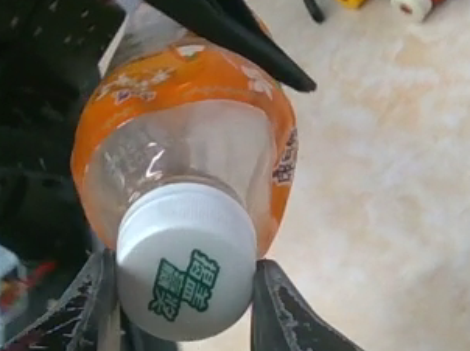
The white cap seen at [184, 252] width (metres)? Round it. 0.03 m
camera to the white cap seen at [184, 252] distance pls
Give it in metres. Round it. 0.13 m
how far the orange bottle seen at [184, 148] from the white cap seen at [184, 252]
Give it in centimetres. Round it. 4 cm
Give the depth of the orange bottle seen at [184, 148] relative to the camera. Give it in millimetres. 163 mm
